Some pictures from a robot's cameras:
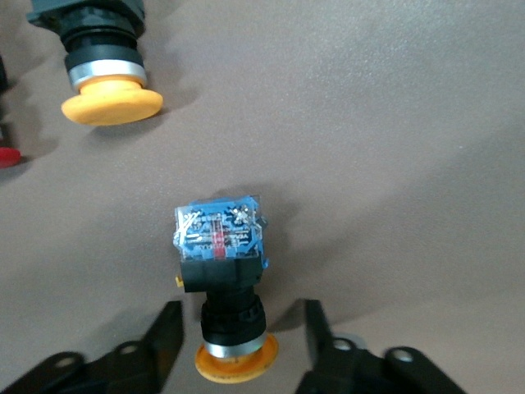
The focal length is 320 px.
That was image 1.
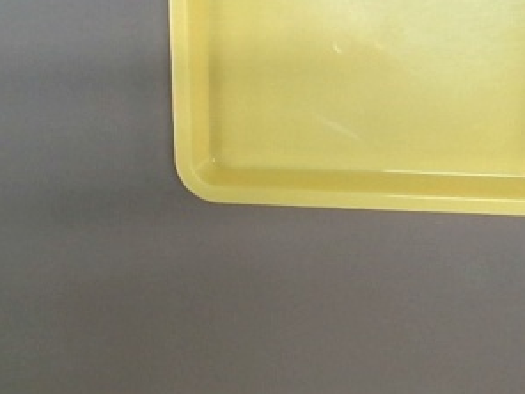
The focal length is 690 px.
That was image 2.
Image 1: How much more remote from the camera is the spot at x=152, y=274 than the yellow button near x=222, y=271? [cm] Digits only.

3.5

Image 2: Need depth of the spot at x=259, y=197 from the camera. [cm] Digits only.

57.9

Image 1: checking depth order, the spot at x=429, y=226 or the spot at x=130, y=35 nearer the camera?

spot at x=130, y=35

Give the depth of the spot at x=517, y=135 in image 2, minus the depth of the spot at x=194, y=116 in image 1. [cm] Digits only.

41.0

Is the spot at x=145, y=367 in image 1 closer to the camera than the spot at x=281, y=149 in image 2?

Yes.

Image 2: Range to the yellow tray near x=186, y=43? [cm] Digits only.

54.6

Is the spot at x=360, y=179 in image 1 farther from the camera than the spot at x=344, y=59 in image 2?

No.

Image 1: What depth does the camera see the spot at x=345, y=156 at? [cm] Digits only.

14.7

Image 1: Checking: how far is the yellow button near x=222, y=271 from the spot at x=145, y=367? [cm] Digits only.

4.3

